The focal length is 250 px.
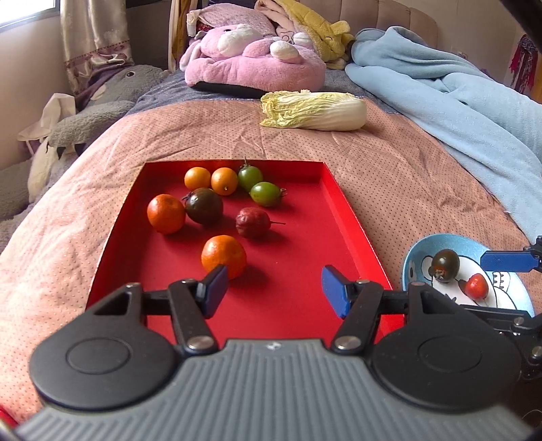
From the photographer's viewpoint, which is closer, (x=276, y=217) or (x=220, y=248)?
(x=220, y=248)

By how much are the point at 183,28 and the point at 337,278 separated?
137.4cm

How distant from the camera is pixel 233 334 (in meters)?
0.178

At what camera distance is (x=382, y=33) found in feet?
3.220

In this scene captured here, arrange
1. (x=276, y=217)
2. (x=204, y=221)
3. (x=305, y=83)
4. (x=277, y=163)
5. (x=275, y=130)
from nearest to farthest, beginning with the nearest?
(x=204, y=221), (x=276, y=217), (x=277, y=163), (x=275, y=130), (x=305, y=83)

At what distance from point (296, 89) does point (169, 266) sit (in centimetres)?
46.3

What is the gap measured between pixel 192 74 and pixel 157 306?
616 millimetres

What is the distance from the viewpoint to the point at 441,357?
4.4 centimetres

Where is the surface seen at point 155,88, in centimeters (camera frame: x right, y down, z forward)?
(-37.3, -37.8, 66.3)

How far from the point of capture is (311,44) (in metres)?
0.616

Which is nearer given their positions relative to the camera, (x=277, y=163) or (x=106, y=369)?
(x=106, y=369)

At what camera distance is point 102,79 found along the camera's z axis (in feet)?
3.008

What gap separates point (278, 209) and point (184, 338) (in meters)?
0.237

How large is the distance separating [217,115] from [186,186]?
22.9 cm

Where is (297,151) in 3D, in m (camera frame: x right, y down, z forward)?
(0.037, -0.093, 0.397)

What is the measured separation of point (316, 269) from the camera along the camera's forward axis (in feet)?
0.769

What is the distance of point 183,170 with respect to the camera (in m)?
0.307

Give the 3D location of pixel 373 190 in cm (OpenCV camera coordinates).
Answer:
(14.0, -2.6, 33.7)

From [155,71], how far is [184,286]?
4.427 ft

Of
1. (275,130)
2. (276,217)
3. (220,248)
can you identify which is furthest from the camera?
(275,130)

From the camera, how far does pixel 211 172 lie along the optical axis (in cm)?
31.8

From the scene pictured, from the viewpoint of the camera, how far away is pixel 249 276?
22.2cm

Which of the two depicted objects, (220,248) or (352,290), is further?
(220,248)
